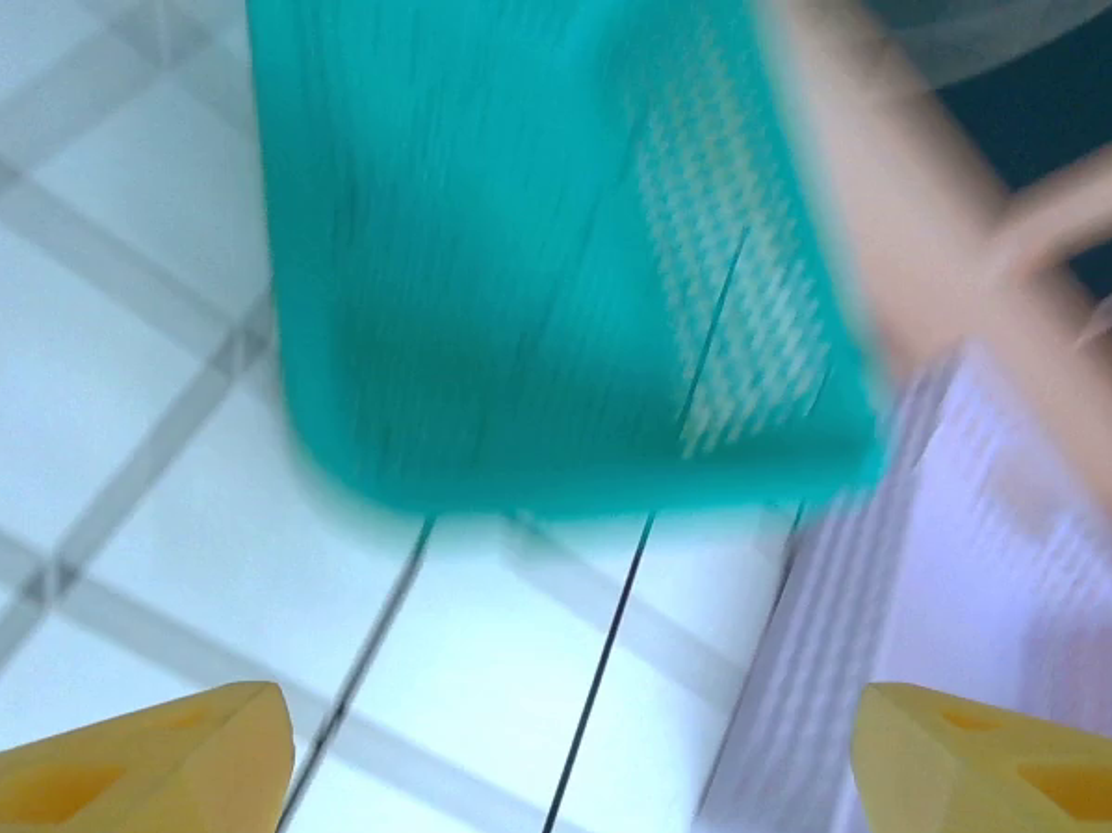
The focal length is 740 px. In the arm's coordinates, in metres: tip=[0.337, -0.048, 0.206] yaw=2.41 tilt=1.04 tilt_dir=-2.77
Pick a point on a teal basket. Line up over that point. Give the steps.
Teal basket: at (557, 282)
Going straight down, the gripper lands at: (203, 751)
Offset right in the image ≈ 0.129 m
Offset up in the image ≈ 0.232 m
Image right, in the arm's axes = (cos(yaw), sin(yaw)) = (cos(2.41), sin(2.41)) = (-0.744, 0.668)
Image up, in the arm's axes = (-sin(yaw), cos(yaw)) = (-0.668, -0.744)
Move = offset right · image right + offset up · image up = 0.129 · (-0.744, 0.668) + 0.232 · (-0.668, -0.744) = (-0.251, -0.086) m
Goal = tip + move = (0.337, -0.048) + (-0.251, -0.086) = (0.086, -0.134) m
Distance to move = √((-0.251)² + (-0.086)²) = 0.265 m
Lined up before the move (within 0.02 m)? 0.265 ≥ 0.02, so no
